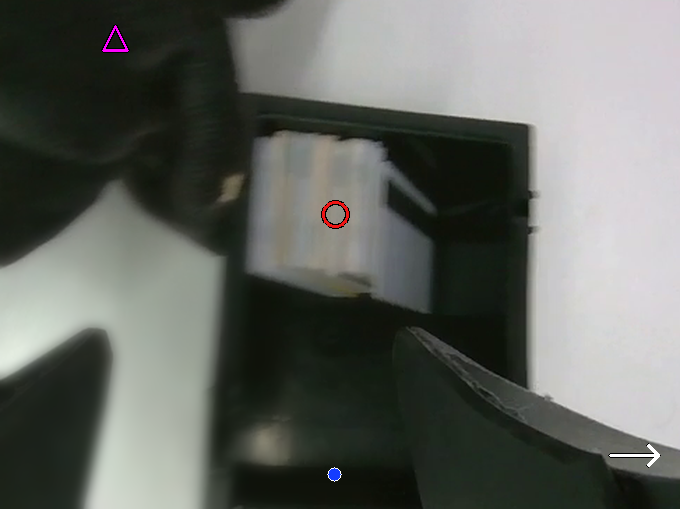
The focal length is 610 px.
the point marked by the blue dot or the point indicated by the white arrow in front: point indicated by the white arrow
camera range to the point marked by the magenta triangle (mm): 155
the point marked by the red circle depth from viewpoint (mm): 237
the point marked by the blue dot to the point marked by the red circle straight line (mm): 122
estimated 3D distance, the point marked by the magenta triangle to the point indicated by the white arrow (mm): 149
